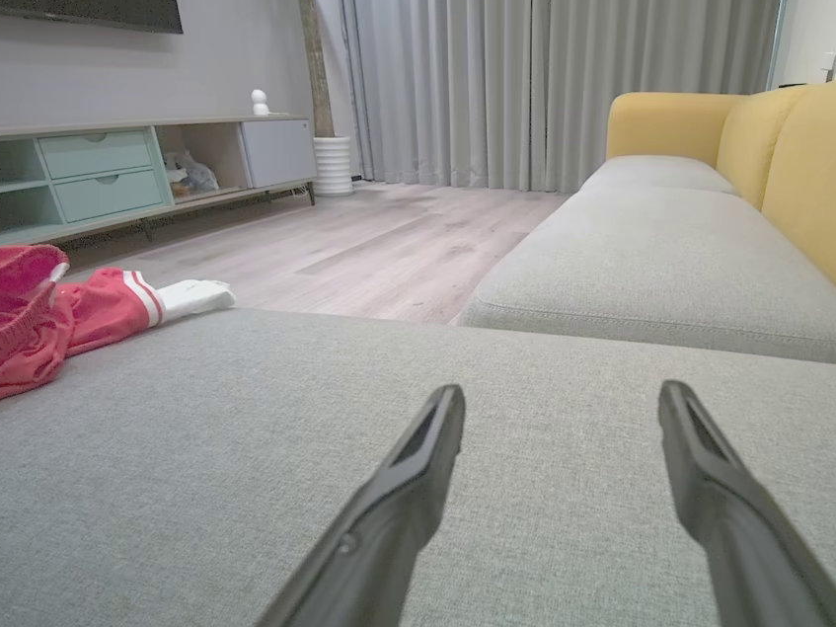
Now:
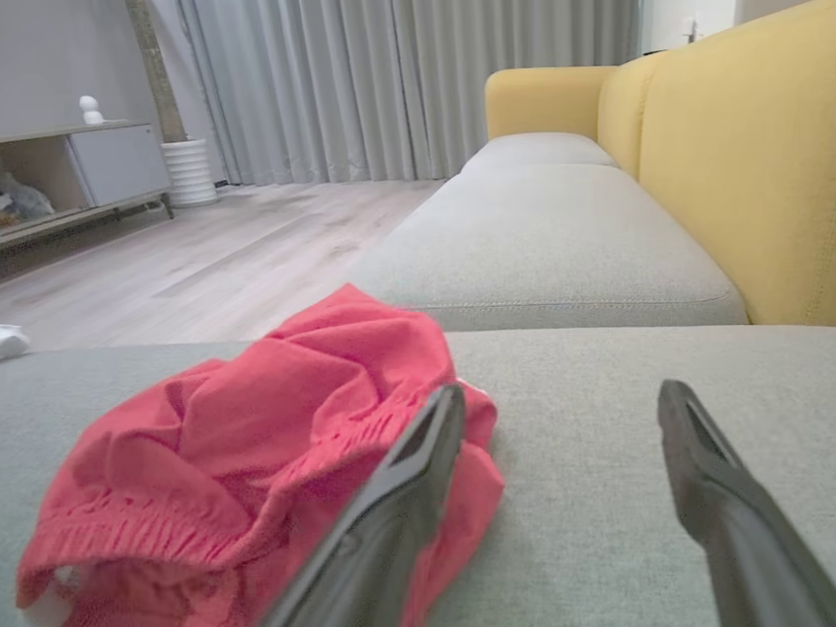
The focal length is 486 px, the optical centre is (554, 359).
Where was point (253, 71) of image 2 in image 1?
[398, 79]
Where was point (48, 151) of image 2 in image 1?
[222, 135]
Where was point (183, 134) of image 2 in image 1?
[331, 131]
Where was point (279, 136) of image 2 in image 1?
[412, 139]
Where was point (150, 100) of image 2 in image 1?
[308, 97]
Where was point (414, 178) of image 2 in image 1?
[528, 189]
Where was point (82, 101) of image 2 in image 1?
[254, 94]
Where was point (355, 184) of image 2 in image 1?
[474, 190]
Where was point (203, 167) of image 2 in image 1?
[345, 162]
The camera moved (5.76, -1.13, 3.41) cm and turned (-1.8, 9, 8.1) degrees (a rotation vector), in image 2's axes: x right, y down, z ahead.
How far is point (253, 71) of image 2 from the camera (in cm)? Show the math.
Same point in image 1: (398, 79)
Lens distortion: small
Without the rotation = (398, 79) rotated by (1.8, -9, -8.1) degrees = (261, 69)
Disparity in x = 261 - 253 = 8 px, too small to triangulate
Depth ≈ 315.4 cm
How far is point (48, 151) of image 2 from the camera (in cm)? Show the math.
Same point in image 1: (222, 135)
Lens distortion: too large to triangulate
Depth ≈ 197.1 cm
